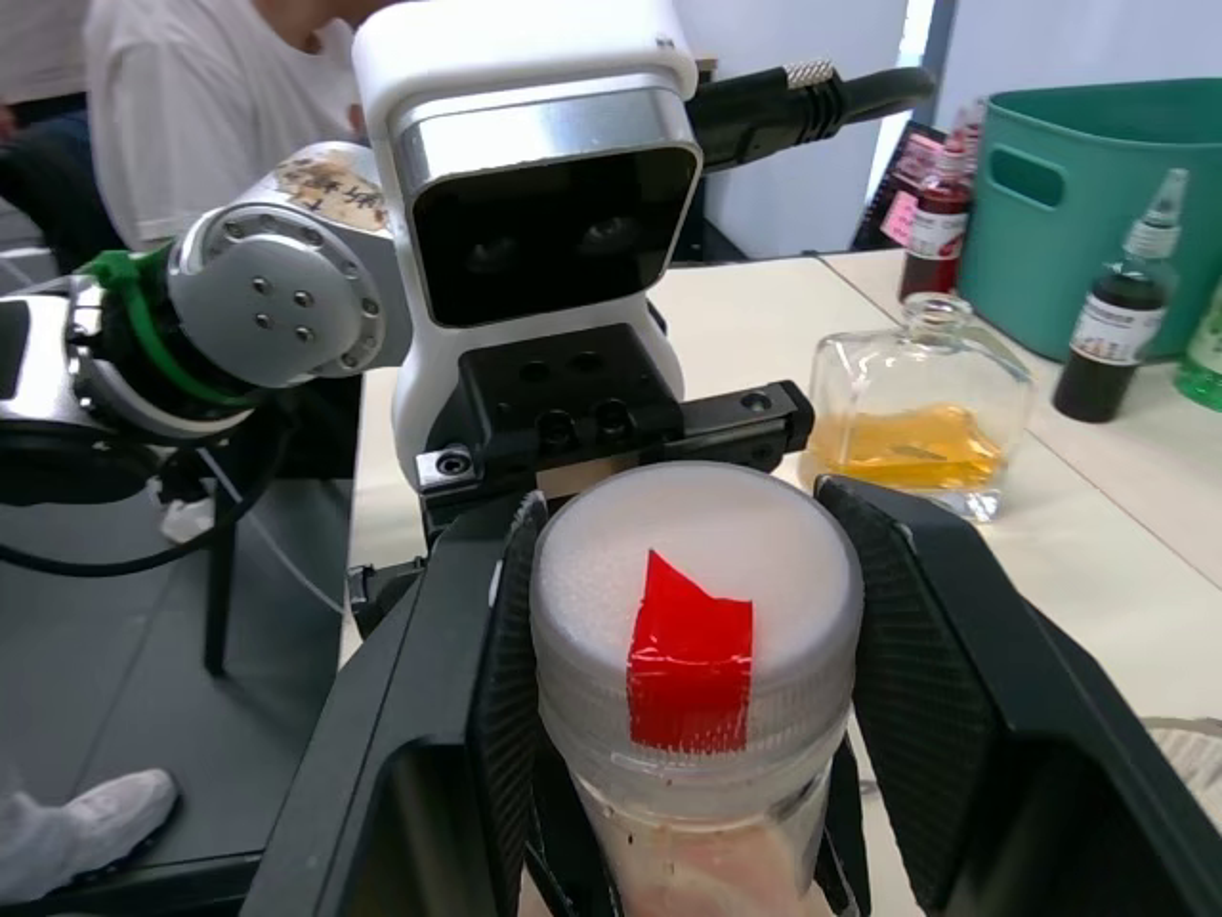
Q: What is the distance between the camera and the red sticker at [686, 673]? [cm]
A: 6.9 cm
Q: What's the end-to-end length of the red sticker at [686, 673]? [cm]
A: 1.7 cm
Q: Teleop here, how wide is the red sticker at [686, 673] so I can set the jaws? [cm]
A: 1.1 cm
